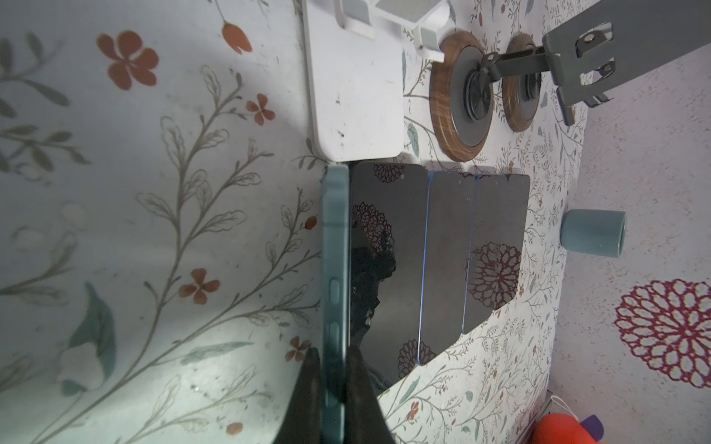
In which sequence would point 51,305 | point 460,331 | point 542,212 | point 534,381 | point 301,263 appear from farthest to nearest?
point 534,381
point 542,212
point 460,331
point 301,263
point 51,305

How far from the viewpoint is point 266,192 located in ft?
0.38

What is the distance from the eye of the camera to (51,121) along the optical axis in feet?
0.24

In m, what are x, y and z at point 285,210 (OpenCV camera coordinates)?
(-0.024, -0.004, 0.123)

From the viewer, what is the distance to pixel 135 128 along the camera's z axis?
8.6cm

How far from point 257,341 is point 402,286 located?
100 millimetres

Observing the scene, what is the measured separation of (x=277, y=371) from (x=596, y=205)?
0.72m

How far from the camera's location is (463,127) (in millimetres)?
198

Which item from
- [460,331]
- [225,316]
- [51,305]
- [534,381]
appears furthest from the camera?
[534,381]

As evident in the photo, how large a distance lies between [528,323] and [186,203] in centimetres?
50.8

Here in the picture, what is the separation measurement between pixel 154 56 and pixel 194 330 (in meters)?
0.10

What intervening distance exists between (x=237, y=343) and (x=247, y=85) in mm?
108

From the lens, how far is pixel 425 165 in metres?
0.19

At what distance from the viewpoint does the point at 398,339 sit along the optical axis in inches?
6.99

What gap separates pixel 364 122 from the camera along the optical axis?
138 millimetres

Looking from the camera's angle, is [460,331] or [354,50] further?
[460,331]

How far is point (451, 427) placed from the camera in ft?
0.87

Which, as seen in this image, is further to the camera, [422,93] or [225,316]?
[422,93]

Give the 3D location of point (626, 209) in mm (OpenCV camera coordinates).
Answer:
(585, -19, 497)

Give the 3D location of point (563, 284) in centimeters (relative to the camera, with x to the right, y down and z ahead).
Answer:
(52.3, 13.7, 56.5)

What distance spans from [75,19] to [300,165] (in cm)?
8.5

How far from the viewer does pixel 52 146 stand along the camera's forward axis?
75 mm

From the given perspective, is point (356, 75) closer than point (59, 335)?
No
